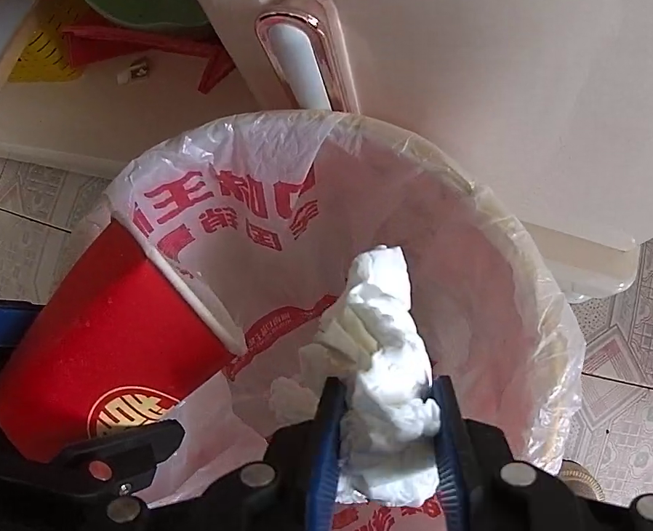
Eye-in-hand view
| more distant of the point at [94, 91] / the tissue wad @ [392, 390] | the point at [94, 91] |
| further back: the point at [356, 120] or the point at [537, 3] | the point at [356, 120] |
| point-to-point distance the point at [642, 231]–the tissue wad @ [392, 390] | 24.7 centimeters |
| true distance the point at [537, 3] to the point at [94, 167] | 44.1 centimeters |
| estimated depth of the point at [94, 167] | 42.2 centimeters |
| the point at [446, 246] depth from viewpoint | 21.9 centimeters |
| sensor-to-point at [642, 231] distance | 24.3 centimeters |
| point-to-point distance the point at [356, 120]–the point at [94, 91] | 37.8 centimeters |
